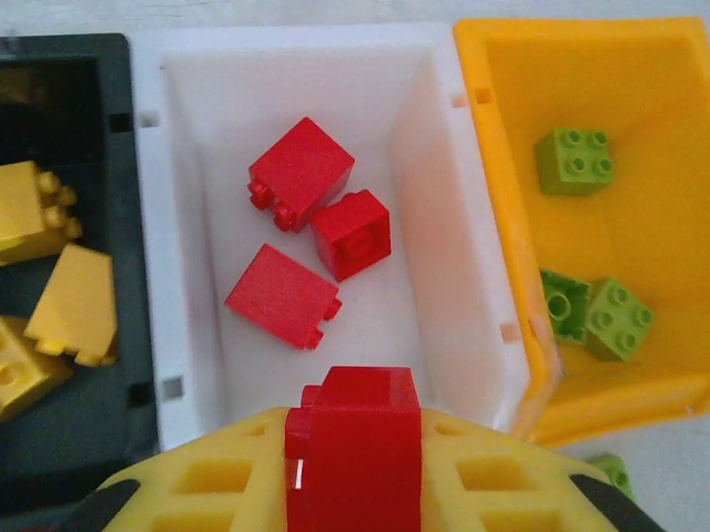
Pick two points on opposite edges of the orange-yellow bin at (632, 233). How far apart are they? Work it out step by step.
True size ≈ 17.9 cm
Edge pixels: (582, 22), (584, 437)
Size in the image = sqrt((584 - 582)^2 + (437 - 22)^2) = 415 px
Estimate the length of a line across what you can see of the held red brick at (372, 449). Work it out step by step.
True size ≈ 2.3 cm
Edge pixels: (285, 449), (421, 449)
Size in the image = 421 - 285 = 136 px
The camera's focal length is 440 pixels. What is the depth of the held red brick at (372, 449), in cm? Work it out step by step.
Depth = focal length * true size / size in the image = 440 * 2.3 / 136 = 7.4 cm
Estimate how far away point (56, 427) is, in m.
0.192
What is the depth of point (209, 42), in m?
0.155
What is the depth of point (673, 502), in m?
0.229
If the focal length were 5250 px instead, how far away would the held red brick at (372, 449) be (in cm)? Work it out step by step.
Depth = focal length * true size / size in the image = 5250 * 2.3 / 136 = 88.8 cm
